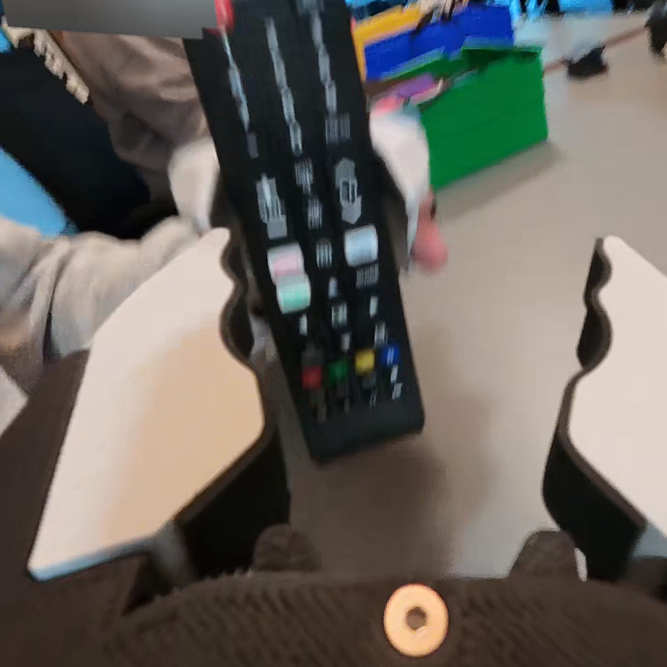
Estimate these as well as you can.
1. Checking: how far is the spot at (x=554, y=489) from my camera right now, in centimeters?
7.7 cm
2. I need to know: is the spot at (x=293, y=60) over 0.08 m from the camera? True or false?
true
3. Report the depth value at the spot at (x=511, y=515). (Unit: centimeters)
23.5 cm
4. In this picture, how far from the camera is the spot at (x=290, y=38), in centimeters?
13.6 cm
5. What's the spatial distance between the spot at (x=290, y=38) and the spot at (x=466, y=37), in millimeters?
862 mm
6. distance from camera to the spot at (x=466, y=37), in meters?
0.832 m
